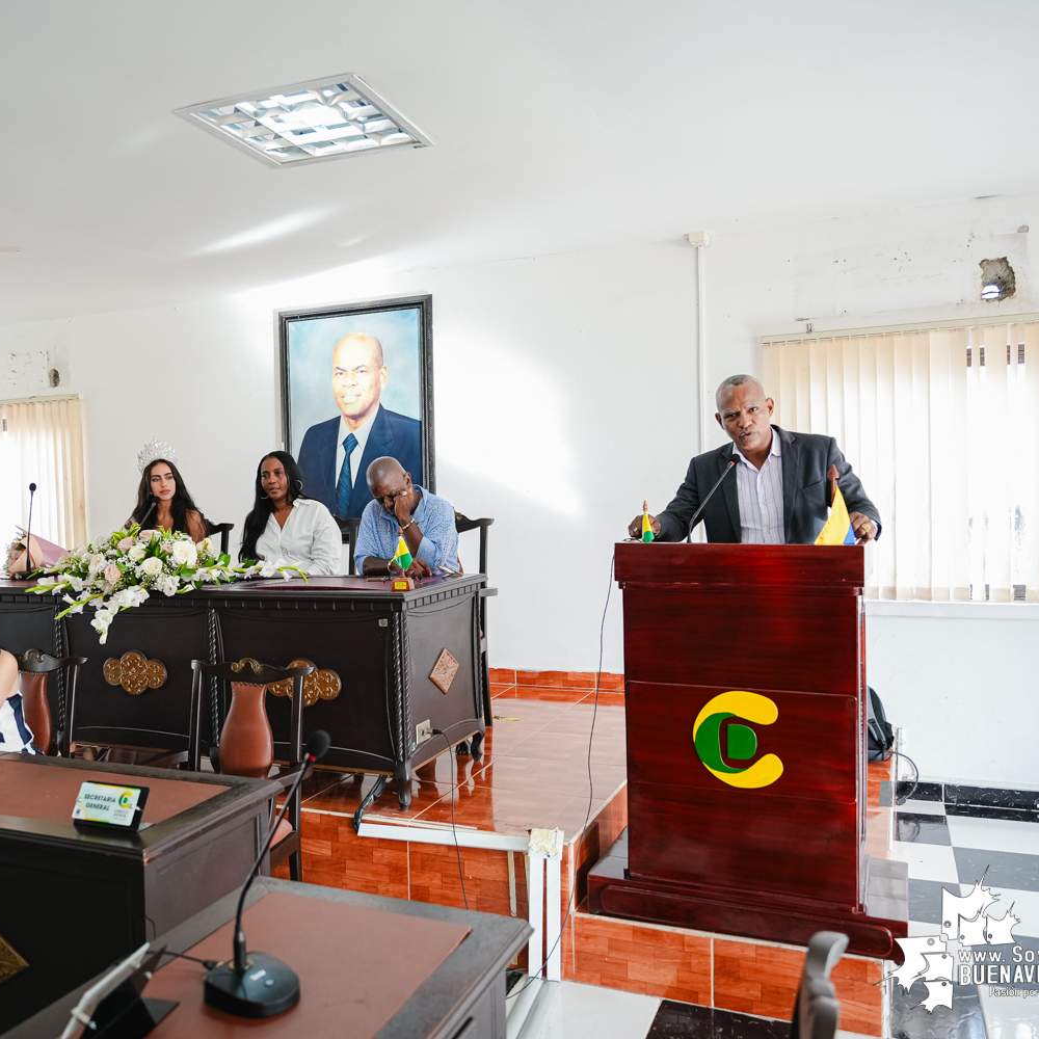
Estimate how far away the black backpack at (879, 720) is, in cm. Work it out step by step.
Edges: (868, 686), (870, 762)
Real size ≈ 35.4 cm
Apparent size = √((870 − 868)² + (762 − 686)²) = 76 px
Focal length ≈ 950 px
Depth = focal length × real size / apparent size = 950 × 35.4 / 76 = 442.5 cm
